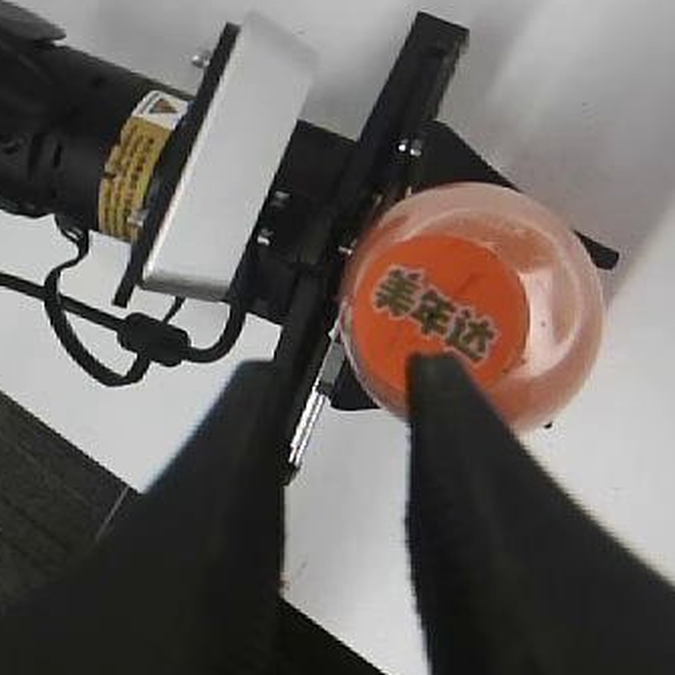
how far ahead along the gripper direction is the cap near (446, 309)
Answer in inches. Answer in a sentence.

Projected onto the approach axis, the distance from the fingertips to the cap near (446, 309) comes to 1.9 in.

